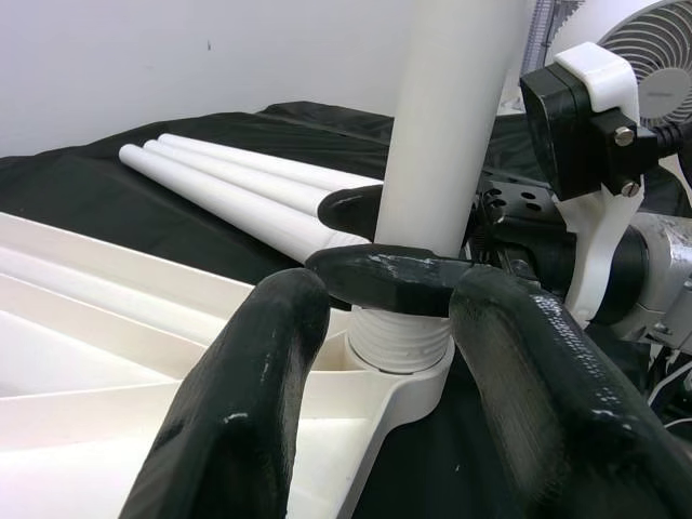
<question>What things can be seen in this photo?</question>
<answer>White tubes, a white ribbed plastic piece, black gripper fingers, a robot arm, a black cloth, a fan and a wall</answer>
<question>What distance separates the fan @ 649,44 from the camera?</question>
<answer>about 0.510 m</answer>
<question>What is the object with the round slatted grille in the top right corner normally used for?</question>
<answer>It is used to blow air and keep people or things cool.</answer>
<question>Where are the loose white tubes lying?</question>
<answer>They are lying on the black cloth behind the white ribbed panel.</answer>
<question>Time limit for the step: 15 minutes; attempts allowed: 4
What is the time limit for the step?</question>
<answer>15 minutes</answer>
